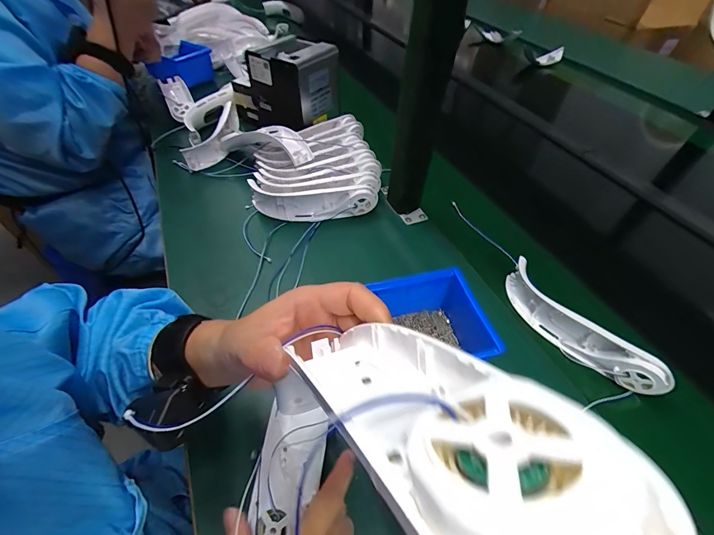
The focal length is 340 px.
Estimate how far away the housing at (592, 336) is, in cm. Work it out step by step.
Endpoints: (507, 274), (666, 394)
Actual size ≈ 23.4 cm
Size in the image = sqrt((666 - 507)^2 + (394 - 274)^2) = 199 px
Distance from the camera = focal length * actual size / size in the image = 340 * 23.4 / 199 = 40.0 cm
